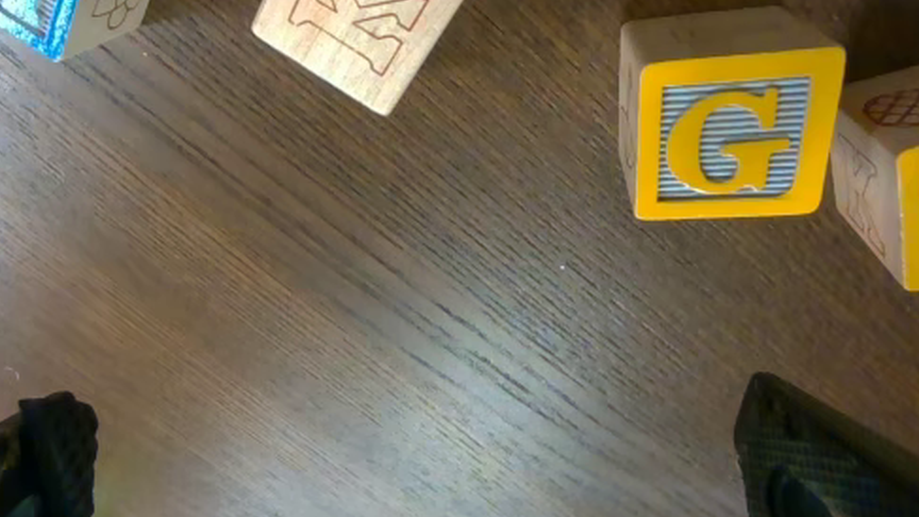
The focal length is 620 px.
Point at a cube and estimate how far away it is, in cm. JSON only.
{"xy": [729, 74], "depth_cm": 10.1}
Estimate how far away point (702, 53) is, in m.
0.103
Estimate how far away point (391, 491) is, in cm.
21.7
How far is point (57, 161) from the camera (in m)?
0.174
